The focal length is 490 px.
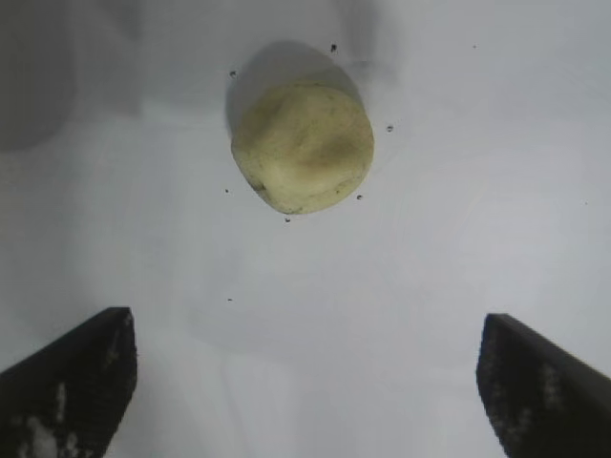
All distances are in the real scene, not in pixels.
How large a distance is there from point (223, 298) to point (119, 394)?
5.89 inches

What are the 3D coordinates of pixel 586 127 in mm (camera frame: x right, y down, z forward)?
(120, -39, 214)

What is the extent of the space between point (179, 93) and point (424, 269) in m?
0.145

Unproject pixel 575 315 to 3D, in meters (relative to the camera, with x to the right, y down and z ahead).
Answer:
(0.130, 0.047, 0.241)

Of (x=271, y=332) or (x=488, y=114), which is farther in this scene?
(x=271, y=332)

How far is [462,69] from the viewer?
21.2 cm

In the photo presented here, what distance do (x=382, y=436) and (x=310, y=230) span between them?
0.419ft

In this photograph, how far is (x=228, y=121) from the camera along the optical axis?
0.231 m

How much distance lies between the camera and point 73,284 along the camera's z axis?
271 mm

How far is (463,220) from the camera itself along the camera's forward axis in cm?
23.3

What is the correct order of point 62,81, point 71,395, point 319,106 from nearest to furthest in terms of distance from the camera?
point 71,395
point 319,106
point 62,81

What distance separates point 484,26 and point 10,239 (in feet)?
0.847

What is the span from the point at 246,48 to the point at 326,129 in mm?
59

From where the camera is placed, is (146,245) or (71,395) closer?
(71,395)

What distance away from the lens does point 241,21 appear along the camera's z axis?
0.217 metres

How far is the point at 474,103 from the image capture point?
21.6 centimetres

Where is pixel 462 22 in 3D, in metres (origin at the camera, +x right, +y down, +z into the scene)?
(0.064, -0.082, 0.206)

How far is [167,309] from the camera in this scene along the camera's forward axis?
0.268 m

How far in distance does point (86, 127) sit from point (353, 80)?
13.2cm

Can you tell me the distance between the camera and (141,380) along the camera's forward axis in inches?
11.24

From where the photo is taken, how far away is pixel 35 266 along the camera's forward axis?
0.270 metres

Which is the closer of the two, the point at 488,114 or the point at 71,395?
the point at 71,395

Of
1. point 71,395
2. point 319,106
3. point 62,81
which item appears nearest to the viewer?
point 71,395
